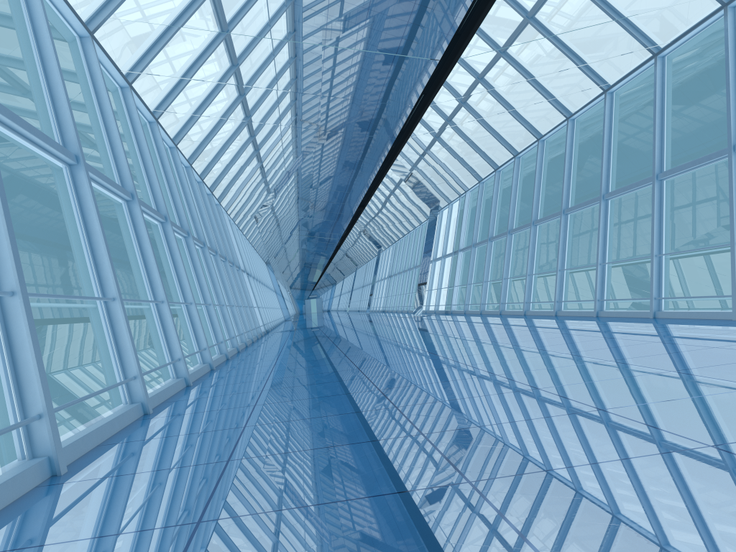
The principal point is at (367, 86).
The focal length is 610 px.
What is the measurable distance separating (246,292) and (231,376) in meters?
13.5

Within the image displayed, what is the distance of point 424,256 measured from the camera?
25393 millimetres

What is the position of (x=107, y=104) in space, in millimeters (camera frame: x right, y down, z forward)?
(-3400, 238, 7941)

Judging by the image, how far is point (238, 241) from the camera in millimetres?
23341

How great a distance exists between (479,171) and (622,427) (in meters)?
16.8

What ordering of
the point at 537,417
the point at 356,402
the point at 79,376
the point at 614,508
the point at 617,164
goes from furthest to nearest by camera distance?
the point at 617,164
the point at 79,376
the point at 356,402
the point at 537,417
the point at 614,508

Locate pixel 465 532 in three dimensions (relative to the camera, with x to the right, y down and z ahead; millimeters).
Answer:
(295, 1351, 1841)

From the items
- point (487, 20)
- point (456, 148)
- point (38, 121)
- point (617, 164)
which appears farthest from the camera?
point (617, 164)

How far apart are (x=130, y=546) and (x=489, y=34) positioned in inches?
246

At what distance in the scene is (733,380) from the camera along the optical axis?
3.80 m

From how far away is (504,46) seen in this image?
8.03 metres

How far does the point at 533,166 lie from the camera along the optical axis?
1461 inches

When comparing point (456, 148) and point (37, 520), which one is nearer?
point (37, 520)

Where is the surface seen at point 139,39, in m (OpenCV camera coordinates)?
(-3.10, -0.64, 8.23)

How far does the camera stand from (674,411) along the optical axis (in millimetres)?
3135

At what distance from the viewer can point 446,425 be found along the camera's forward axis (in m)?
3.37

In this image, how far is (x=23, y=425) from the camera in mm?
3071

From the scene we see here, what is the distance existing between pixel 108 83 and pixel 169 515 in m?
30.1

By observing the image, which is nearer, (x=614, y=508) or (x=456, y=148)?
(x=614, y=508)

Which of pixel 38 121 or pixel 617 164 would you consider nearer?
pixel 38 121

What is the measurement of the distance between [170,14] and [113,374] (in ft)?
53.3

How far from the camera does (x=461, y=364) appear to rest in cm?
623

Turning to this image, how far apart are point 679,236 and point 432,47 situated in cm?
3456
